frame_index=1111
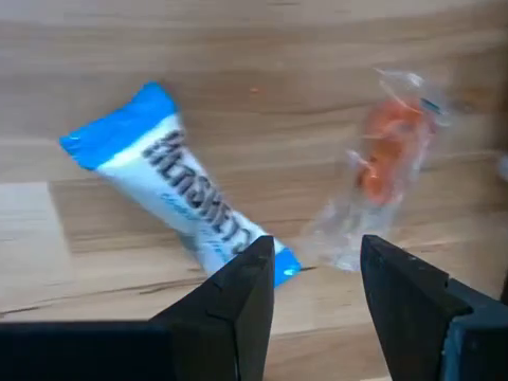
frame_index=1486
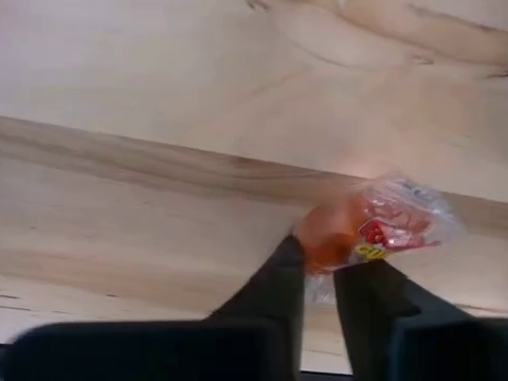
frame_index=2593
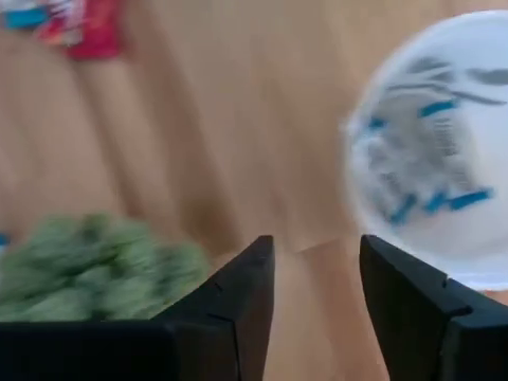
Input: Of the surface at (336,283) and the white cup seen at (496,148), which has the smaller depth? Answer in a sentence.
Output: Of the surface at (336,283) and the white cup seen at (496,148), nearest the camera position is the white cup seen at (496,148).
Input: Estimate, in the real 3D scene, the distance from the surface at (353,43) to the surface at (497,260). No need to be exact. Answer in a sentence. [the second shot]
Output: The estimated distance from the surface at (497,260) to the surface at (353,43) is 77 millimetres.
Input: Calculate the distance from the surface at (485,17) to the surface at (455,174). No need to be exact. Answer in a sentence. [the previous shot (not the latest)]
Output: The surface at (485,17) and the surface at (455,174) sit about 36 millimetres from each other.
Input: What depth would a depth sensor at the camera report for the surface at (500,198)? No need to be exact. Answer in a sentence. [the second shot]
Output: Measured from the camera, the surface at (500,198) is 85 millimetres away.
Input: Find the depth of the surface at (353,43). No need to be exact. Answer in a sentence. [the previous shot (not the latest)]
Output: The estimated depth of the surface at (353,43) from the camera is 71 millimetres.
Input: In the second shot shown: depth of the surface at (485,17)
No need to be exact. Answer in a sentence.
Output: The distance from the camera to the surface at (485,17) is 66 millimetres.
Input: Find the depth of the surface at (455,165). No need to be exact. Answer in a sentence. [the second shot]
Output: The z-distance from the camera to the surface at (455,165) is 81 millimetres.
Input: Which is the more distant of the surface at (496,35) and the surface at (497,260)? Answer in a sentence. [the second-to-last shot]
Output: Checking the surface at (496,35) against the surface at (497,260), the farther from the camera turns out to be the surface at (497,260).
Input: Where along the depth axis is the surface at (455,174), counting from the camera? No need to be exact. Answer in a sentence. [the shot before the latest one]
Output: The camera is separated from the surface at (455,174) by 82 millimetres.
